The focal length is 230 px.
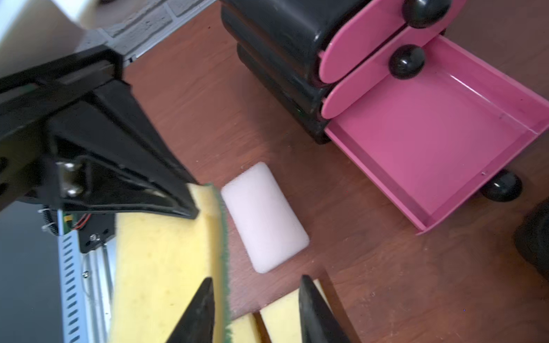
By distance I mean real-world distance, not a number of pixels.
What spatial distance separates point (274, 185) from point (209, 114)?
169 millimetres

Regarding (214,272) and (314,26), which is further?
(314,26)

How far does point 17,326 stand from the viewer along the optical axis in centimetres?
35.6

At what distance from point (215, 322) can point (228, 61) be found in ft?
1.277

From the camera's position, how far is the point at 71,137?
0.358 feet

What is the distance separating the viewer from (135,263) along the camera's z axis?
0.435ft

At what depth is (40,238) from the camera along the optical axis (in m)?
0.392

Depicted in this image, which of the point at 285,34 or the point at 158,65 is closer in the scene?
the point at 285,34

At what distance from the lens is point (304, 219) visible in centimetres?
30.2

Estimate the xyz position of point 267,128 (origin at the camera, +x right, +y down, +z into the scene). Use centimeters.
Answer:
(-1.3, -6.1, 34.9)

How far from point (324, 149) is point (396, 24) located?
0.154m

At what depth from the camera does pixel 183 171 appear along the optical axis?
135 mm

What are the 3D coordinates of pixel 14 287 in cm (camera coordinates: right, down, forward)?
(-44.2, 18.4, 37.8)

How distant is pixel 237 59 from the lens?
0.400 meters

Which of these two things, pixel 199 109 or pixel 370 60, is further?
pixel 199 109

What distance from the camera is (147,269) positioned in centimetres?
13.2

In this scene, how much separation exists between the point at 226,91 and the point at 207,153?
106 mm
